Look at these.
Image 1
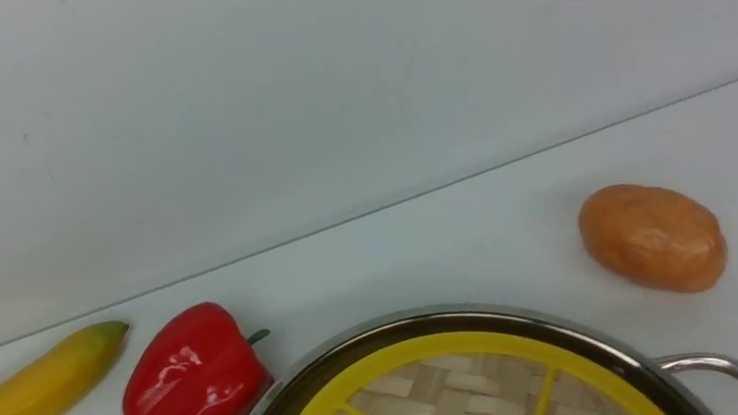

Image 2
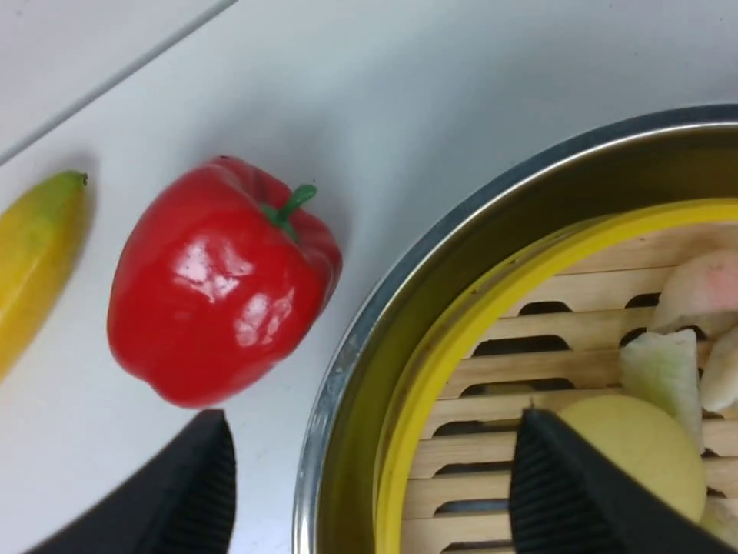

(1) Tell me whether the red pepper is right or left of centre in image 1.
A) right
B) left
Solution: B) left
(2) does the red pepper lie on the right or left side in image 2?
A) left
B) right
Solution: A) left
